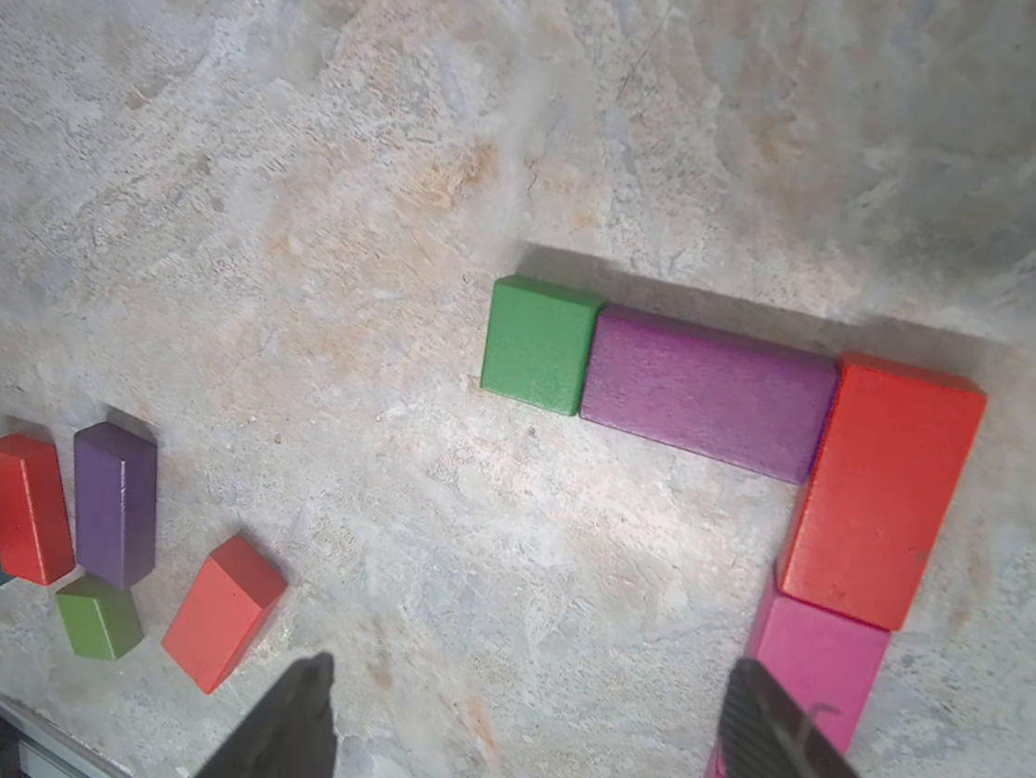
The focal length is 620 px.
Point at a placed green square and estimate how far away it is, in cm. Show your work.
Position in the image: (541, 341)
Edges: (522, 401), (552, 284)
Size in pixels = sqrt((552 - 522)**2 + (401 - 284)**2) = 121 px
Real size ~ 3.3 cm
Distance from the camera = focal length * real size / size in pixels = 620 * 3.3 / 121 = 16.9 cm
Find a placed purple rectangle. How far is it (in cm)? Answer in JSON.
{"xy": [707, 392], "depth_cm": 16.2}
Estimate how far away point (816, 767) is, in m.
0.070
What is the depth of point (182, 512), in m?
0.267
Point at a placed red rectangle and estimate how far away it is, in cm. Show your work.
Position in the image: (883, 489)
Edges: (846, 616), (916, 369)
Size in pixels = sqrt((916 - 846)**2 + (616 - 369)**2) = 257 px
Real size ~ 6.2 cm
Distance from the camera = focal length * real size / size in pixels = 620 * 6.2 / 257 = 15.0 cm
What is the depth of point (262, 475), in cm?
24.7
